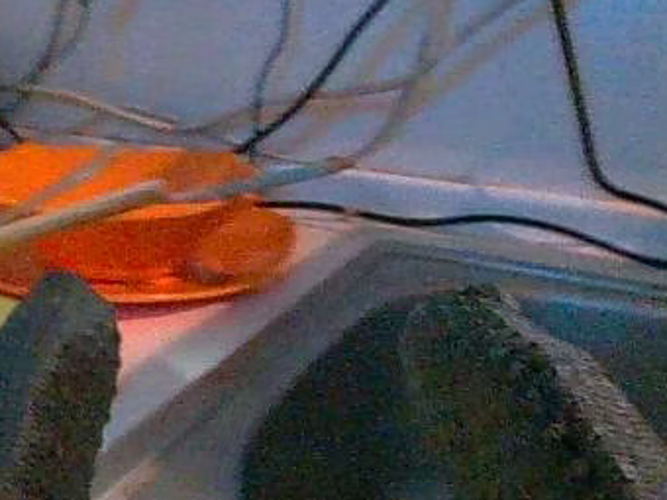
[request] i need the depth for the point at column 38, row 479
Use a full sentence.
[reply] The distance from the camera to the point at column 38, row 479 is 6.7 cm.
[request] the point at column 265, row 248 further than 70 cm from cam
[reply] No
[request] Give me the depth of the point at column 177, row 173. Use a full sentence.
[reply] The depth of the point at column 177, row 173 is 51.7 cm.
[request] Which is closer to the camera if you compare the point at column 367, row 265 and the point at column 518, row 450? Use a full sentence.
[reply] Of the point at column 367, row 265 and the point at column 518, row 450, the camera is closer to the point at column 518, row 450.
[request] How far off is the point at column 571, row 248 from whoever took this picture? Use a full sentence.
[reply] The point at column 571, row 248 sits 55.8 cm from the camera.
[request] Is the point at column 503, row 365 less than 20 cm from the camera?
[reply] Yes
